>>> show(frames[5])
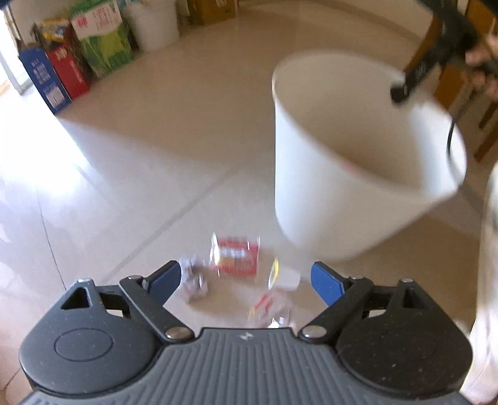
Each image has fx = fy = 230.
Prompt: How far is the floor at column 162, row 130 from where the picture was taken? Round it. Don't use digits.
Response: fifty-six centimetres

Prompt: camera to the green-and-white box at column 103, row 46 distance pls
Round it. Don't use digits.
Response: sixty-five centimetres

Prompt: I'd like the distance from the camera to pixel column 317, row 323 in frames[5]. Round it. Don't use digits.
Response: six centimetres

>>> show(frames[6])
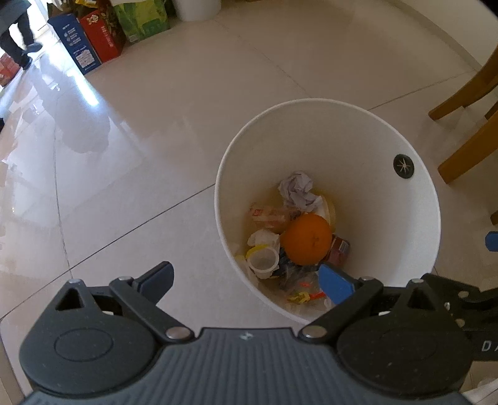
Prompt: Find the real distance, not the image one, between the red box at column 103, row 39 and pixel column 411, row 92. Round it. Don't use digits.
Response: one hundred thirty centimetres

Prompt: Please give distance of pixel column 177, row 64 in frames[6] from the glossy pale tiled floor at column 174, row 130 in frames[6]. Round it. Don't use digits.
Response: thirty centimetres

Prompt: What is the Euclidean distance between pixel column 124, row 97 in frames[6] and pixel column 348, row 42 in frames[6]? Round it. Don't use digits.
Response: ninety-five centimetres

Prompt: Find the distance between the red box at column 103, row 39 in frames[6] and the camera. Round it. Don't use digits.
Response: fifty-nine centimetres

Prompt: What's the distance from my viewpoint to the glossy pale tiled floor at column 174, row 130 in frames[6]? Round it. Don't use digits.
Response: sixty-one centimetres

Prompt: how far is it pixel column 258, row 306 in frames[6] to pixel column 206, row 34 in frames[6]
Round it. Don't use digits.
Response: ninety-eight centimetres

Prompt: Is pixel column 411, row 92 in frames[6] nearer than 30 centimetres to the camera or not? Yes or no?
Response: no

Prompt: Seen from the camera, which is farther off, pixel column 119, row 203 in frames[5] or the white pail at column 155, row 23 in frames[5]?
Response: the white pail at column 155, row 23 in frames[5]

